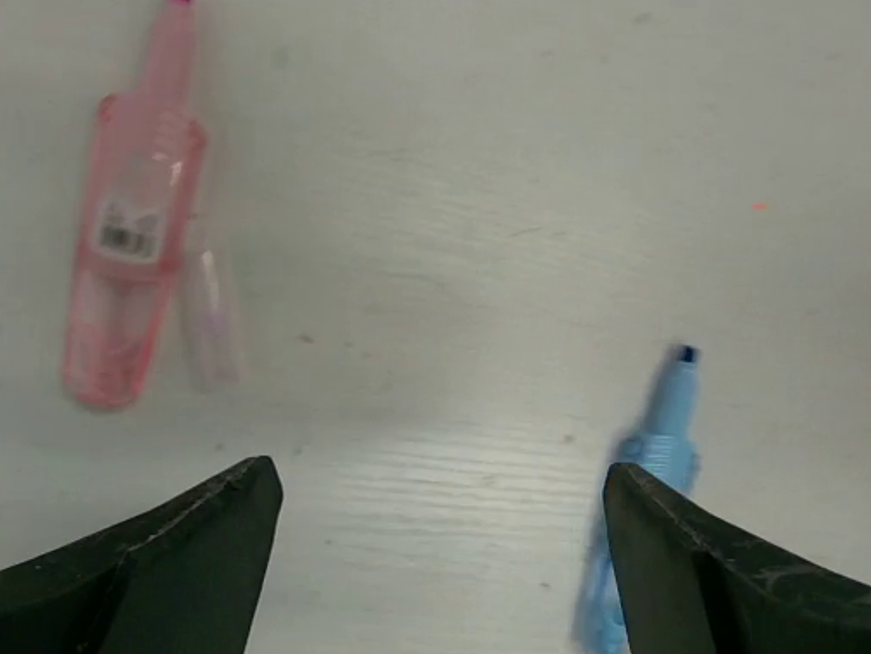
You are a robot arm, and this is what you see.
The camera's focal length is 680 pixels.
<question>Give the distance from the end effector fingertips to the light-blue pen seen at 657,435. (Unit: cm)</question>
<answer>about 11.1 centimetres</answer>
<question>Give the distance from the end effector fingertips to the pink pen seen at 133,257. (Unit: cm)</question>
<answer>about 10.6 centimetres</answer>
